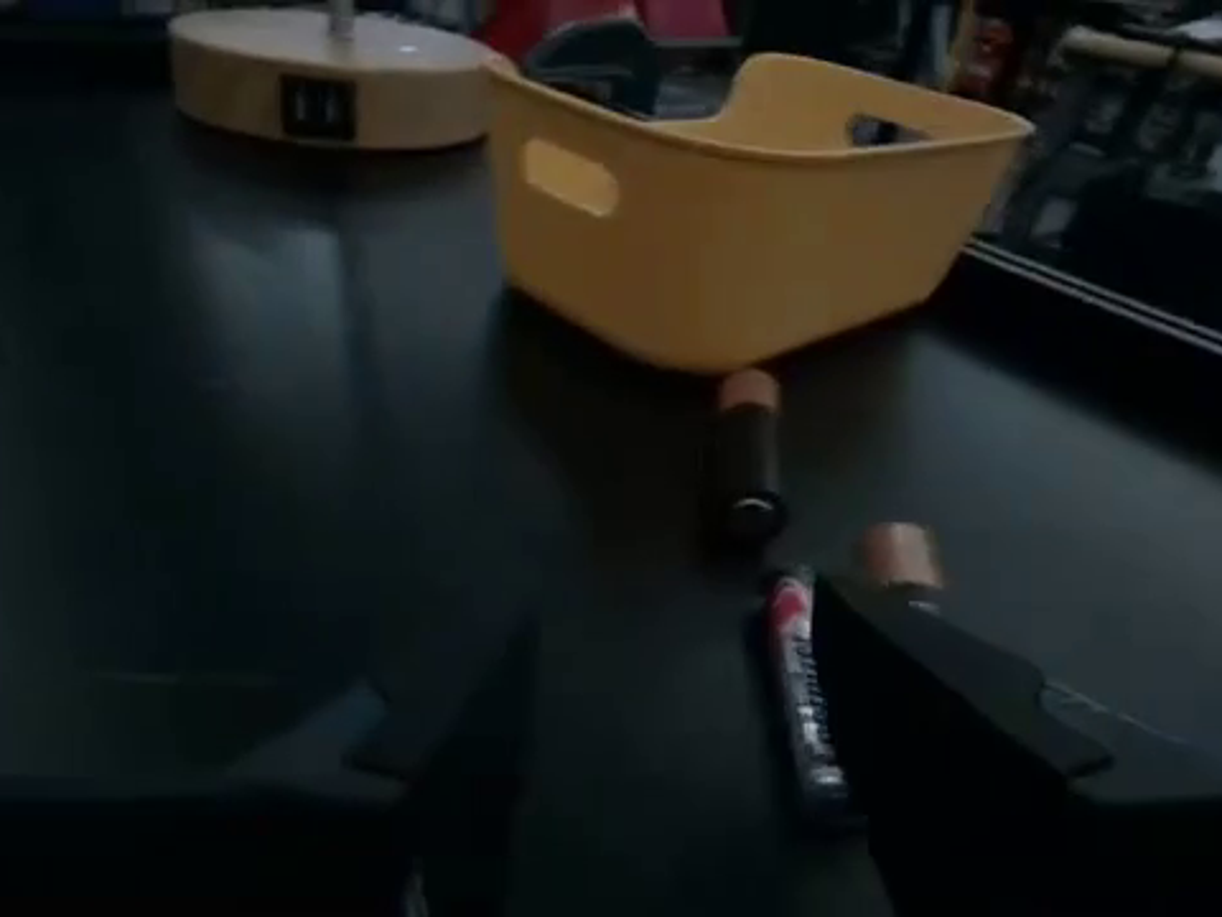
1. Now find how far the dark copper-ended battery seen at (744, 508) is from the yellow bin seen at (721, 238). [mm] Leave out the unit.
61
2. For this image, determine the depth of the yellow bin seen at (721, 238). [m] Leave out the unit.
0.178
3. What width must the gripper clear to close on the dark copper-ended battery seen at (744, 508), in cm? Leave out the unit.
1.4
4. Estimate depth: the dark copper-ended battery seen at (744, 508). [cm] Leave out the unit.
15.6
